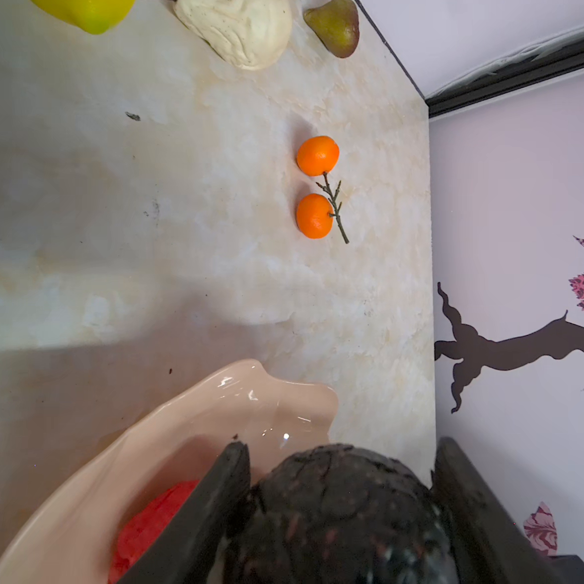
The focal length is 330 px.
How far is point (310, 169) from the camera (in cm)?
33.8
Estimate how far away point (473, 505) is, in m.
0.07
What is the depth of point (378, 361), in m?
0.47
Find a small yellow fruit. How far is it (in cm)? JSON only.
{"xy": [93, 9], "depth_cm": 16.4}
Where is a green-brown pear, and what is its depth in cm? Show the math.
Location: (331, 20)
Edges: (318, 37), (358, 20)
Span in the image = √((358 - 318)² + (37 - 20)²) = 43 px
Physical span ≈ 4.6 cm
Depth = focal length · physical span / span in the image = 330 · 4.6 / 43 = 35.3 cm
